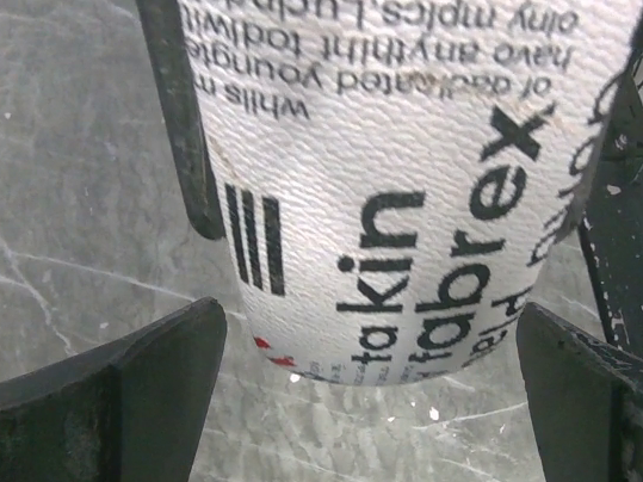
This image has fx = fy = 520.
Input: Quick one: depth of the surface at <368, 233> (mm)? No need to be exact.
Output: 80 millimeters
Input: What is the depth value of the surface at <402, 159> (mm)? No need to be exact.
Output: 70 millimeters
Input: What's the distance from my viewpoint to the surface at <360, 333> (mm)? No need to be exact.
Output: 102 millimeters
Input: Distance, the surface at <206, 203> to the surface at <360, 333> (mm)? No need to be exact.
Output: 38 millimeters
